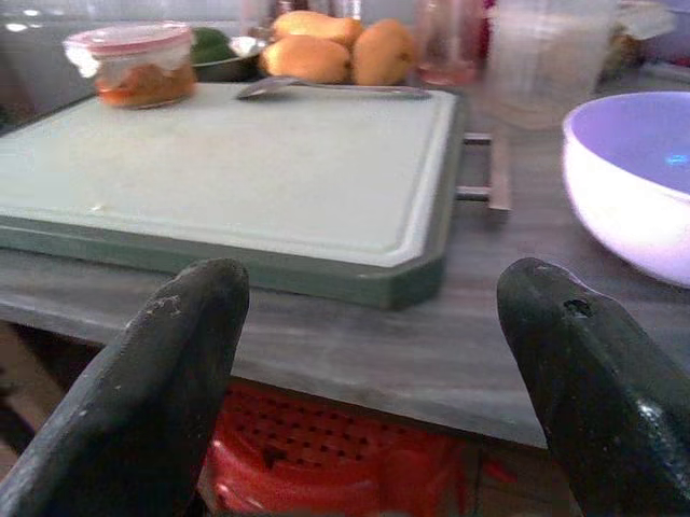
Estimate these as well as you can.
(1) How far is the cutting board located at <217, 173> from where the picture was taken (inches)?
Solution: About 11.4 in.
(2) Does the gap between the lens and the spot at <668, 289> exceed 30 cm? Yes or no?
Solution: No.
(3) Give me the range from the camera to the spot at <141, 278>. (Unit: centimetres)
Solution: About 23.5 cm.
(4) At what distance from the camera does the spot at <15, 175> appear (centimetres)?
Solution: About 30.3 cm.
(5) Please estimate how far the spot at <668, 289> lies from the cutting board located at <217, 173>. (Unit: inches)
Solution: About 10.3 in.
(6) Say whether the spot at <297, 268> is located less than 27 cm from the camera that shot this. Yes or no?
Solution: Yes.
